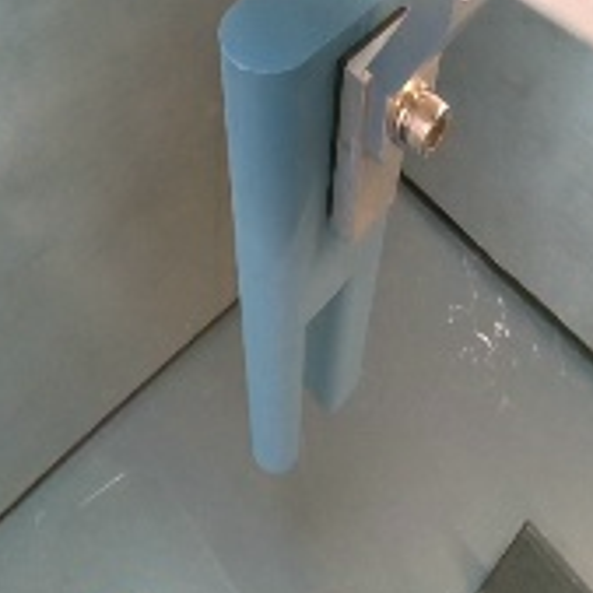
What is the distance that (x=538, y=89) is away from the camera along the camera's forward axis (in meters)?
0.389

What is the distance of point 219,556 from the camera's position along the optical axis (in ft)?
1.050

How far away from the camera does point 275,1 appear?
13.1 centimetres

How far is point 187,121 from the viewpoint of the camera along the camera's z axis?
0.360 metres

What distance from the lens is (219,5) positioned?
0.366 m

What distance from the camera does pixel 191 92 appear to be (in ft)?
1.181

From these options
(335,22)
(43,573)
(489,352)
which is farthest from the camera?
(489,352)

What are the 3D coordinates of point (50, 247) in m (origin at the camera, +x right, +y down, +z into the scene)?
(-0.146, -0.022, 0.323)

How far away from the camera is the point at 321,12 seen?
129mm

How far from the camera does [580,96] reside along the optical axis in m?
0.375

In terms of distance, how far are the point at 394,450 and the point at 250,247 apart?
0.730ft

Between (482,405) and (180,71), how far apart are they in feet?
0.844

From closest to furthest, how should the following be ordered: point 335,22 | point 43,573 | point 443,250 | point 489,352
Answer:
point 335,22 < point 43,573 < point 489,352 < point 443,250

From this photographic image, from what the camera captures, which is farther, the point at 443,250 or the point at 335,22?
the point at 443,250

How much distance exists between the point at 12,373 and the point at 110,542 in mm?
94

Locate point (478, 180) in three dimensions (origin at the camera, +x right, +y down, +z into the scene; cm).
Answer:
(13.6, -6.5, 40.9)

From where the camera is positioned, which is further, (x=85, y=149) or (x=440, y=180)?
(x=440, y=180)

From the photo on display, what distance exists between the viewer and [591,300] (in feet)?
1.214

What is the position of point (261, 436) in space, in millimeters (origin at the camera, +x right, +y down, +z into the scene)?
(-14, 42, 220)

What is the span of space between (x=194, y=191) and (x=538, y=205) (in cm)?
24.0

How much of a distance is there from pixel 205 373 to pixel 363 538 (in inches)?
5.10

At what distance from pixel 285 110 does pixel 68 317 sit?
0.245m

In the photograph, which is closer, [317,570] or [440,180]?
[317,570]
